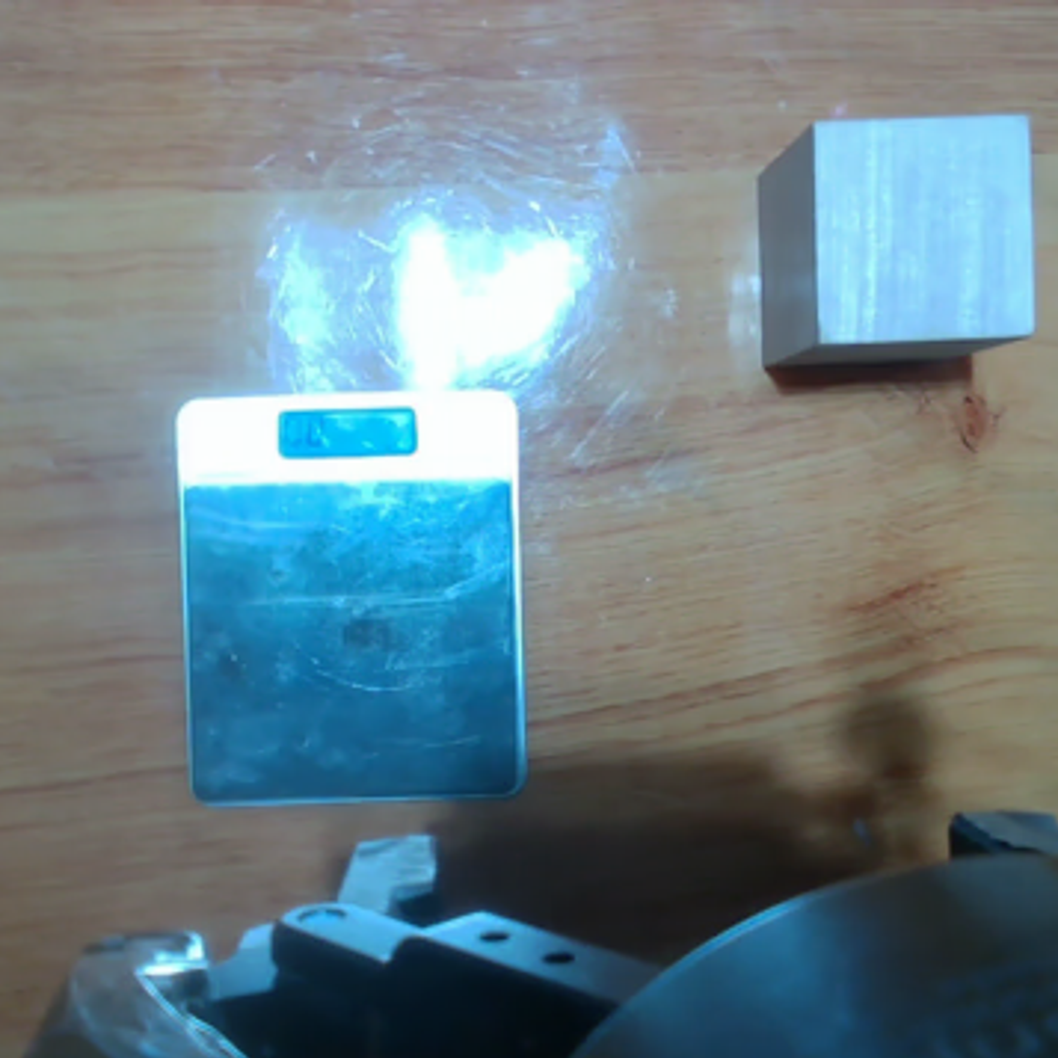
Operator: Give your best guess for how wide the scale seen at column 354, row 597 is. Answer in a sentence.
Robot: My estimate is 10.4 centimetres.
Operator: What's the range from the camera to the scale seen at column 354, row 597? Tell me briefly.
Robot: 41.3 centimetres or so.
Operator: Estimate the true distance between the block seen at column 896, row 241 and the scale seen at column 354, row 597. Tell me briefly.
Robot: Just about 18.6 centimetres.
